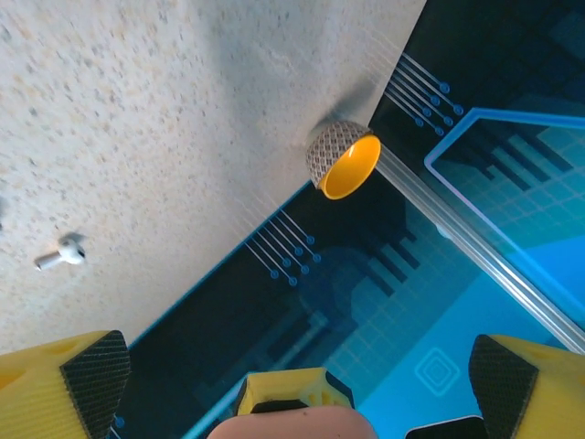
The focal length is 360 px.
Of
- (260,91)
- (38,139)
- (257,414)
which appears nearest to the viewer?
(257,414)

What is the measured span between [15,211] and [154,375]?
0.62 m

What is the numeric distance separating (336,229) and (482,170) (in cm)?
31.7

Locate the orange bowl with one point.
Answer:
[345,160]

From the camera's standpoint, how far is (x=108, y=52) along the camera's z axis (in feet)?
0.57

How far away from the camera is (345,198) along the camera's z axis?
32.51 inches

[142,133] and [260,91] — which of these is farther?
[260,91]

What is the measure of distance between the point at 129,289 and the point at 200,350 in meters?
0.35

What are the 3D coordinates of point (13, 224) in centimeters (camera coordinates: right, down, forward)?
(-17.0, 0.3, 21.4)

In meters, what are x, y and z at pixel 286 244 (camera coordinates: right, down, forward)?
(-0.013, 0.057, 0.797)

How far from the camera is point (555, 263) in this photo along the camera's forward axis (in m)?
0.66

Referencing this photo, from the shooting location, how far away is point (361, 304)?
0.77m

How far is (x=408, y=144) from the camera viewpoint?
74.3 centimetres

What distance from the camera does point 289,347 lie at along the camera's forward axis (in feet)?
2.45

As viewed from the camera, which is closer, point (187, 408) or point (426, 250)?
point (187, 408)

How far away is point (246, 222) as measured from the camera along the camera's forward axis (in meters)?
0.64

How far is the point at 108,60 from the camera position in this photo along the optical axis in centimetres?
17.8

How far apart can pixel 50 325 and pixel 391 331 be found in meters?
0.62
